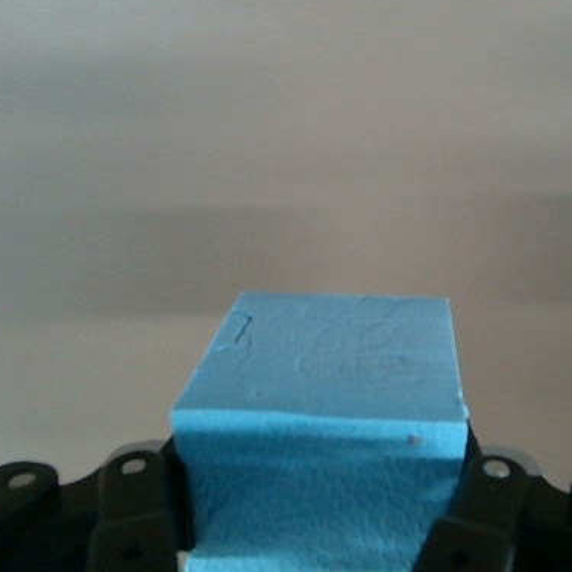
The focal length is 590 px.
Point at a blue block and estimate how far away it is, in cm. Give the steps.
Position in the image: (320, 416)
Edges: (175, 432), (466, 432)
Span in pixels = 466 - 175 = 291 px
True span ≈ 5.8 cm
Depth = focal length × true span / span in pixels = 590 × 5.8 / 291 = 11.8 cm
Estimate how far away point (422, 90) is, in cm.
29.2
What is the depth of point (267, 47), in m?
0.291
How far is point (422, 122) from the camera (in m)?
0.297
